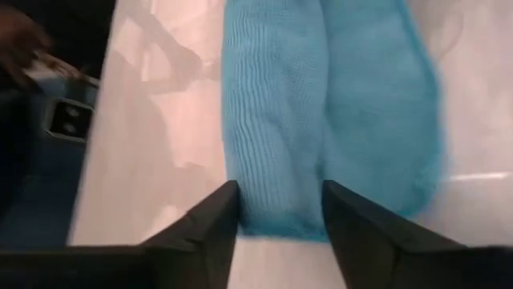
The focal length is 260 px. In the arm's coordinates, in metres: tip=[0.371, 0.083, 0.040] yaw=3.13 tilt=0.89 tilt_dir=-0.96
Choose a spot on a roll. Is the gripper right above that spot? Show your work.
Roll: at (276, 120)
Where the gripper would land: (283, 189)
Offset right in the picture ≈ 0.001 m
Offset up in the picture ≈ 0.029 m
Picture right, in the arm's axes = (cos(yaw), sin(yaw)) = (cos(3.13), sin(3.13)) = (-1.000, 0.012)
Picture up, in the arm's axes = (-sin(yaw), cos(yaw)) = (-0.012, -1.000)
Move = offset right × picture right + offset up × picture up = 0.001 × (-1.000, 0.012) + 0.029 × (-0.012, -1.000) = (-0.001, -0.029) m
Goal = tip + move = (0.371, 0.083) + (-0.001, -0.029) = (0.370, 0.054) m
Length of the move = √((-0.001)² + (-0.029)²) = 0.029 m
Lined up (within 0.02 m)? 0.029 ≥ 0.02, so no
